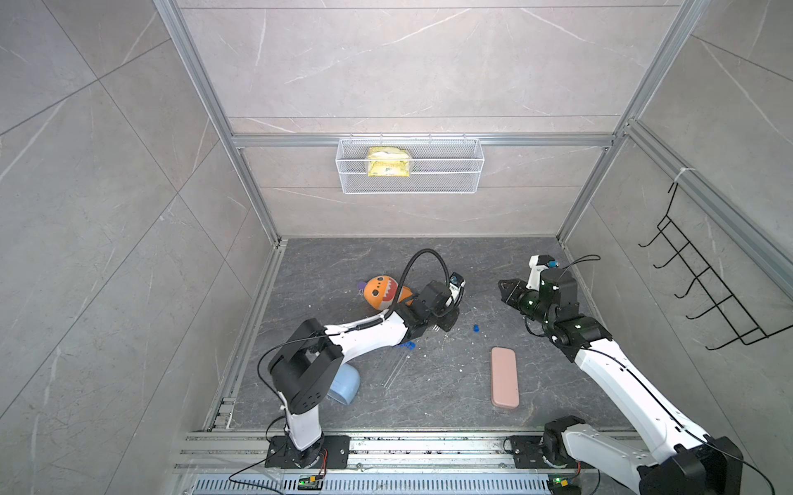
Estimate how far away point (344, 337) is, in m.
0.512
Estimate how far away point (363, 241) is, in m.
1.228
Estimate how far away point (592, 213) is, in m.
1.098
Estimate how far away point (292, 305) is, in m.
1.033
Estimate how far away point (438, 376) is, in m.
0.880
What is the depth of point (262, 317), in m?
1.011
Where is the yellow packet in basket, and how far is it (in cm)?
(394, 164), 88.2 cm
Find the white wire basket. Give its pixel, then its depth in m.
(434, 170), 0.958 m
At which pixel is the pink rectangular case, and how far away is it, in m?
(504, 394), 0.821 m
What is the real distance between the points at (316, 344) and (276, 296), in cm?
61.9
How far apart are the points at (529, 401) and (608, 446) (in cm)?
29.6
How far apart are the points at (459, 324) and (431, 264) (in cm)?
27.0
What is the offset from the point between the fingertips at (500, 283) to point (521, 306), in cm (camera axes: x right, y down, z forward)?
1.2, 4.5, -11.2
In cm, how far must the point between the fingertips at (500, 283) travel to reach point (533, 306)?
15.1
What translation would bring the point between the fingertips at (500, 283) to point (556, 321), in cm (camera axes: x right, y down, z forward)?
4.2, 6.0, -21.1
